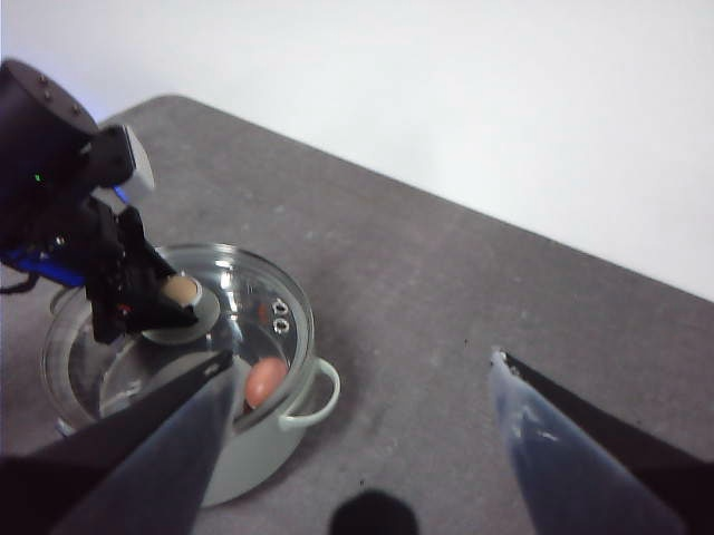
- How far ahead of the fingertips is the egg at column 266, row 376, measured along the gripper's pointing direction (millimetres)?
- Approximately 327 mm.
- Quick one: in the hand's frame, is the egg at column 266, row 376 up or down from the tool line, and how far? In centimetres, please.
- You'd move 22.1 cm down.
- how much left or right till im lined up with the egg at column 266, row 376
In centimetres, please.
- Maybe 10.2 cm left.
